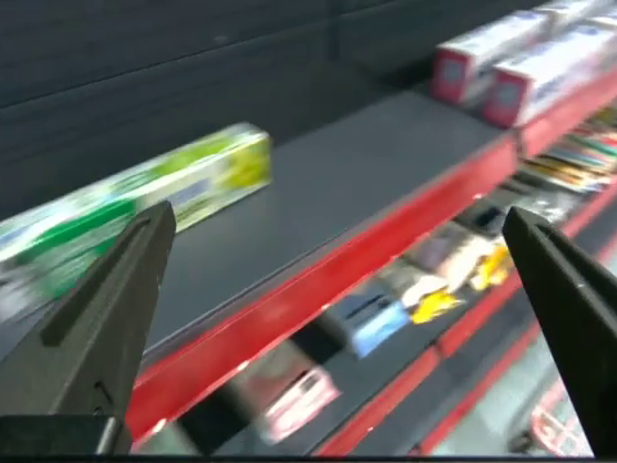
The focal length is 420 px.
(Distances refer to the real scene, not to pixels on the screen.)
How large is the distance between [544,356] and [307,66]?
110.5 cm

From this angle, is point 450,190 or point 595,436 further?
point 450,190

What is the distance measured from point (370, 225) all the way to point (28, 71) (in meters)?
0.354

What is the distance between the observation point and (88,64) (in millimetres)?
429

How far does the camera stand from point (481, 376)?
1016mm

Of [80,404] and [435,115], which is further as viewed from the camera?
[435,115]

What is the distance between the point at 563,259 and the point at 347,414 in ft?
1.859

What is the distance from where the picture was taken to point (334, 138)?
41.6cm

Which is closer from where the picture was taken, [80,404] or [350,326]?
[80,404]

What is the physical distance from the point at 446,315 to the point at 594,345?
680mm

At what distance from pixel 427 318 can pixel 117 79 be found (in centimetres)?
58.8

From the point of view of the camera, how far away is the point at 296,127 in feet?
1.427

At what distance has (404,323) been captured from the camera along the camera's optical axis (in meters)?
0.709

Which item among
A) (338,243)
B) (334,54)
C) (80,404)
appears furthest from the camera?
(334,54)

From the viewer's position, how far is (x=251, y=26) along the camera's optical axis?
1.669 feet

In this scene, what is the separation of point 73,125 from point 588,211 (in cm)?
101.1

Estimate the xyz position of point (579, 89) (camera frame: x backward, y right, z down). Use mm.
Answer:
(-476, 310, -163)

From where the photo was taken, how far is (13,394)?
2.69 inches

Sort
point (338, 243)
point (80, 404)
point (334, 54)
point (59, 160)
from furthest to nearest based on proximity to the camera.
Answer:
point (334, 54), point (59, 160), point (338, 243), point (80, 404)

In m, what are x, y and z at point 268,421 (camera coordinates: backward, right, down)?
(-0.577, -0.056, 0.265)

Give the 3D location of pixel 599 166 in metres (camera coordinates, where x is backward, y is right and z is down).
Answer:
(-1.015, 0.714, -0.159)

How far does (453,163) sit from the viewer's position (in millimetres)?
371

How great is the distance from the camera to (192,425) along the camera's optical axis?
61.3 cm
